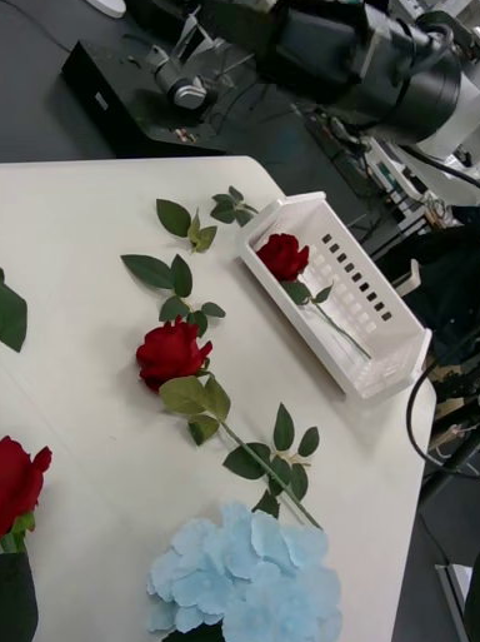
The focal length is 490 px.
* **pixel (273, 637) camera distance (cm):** 34
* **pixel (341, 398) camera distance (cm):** 82
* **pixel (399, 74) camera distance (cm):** 34
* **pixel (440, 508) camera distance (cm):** 250
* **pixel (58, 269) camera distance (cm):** 54
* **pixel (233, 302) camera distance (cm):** 75
